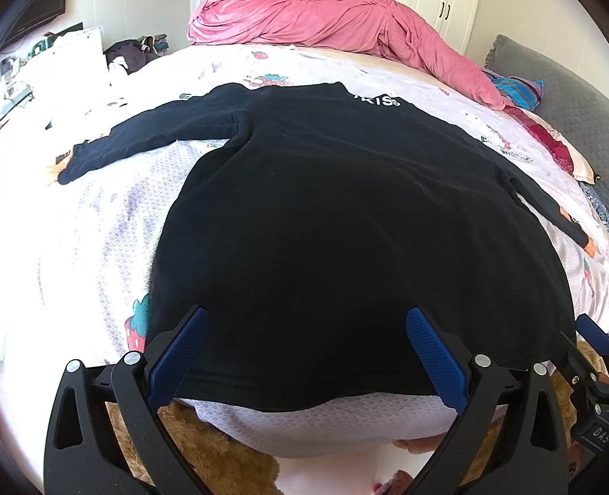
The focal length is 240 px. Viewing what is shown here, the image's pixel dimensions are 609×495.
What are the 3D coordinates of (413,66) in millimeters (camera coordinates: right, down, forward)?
(572, -945, 903)

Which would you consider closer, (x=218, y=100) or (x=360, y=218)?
(x=360, y=218)

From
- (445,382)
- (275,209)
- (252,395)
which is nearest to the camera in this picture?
(445,382)

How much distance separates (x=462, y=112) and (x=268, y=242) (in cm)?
64.2

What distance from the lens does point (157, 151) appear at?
8.53 inches

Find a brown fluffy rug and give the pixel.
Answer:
(228, 455)

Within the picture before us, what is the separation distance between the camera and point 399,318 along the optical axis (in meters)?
0.130

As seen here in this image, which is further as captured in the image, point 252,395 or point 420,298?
point 420,298

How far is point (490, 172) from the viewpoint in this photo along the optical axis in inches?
10.86

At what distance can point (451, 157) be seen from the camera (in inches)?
10.93

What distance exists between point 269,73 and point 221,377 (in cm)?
54.0

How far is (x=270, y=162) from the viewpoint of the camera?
18.8cm

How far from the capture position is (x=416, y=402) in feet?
0.410

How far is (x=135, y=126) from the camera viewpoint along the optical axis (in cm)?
24.9

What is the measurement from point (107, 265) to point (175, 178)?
95 mm

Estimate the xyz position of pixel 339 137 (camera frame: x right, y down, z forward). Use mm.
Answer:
(40, -126, 256)

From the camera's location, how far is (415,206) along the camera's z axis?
180 millimetres

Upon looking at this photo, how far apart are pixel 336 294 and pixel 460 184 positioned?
21.7 cm
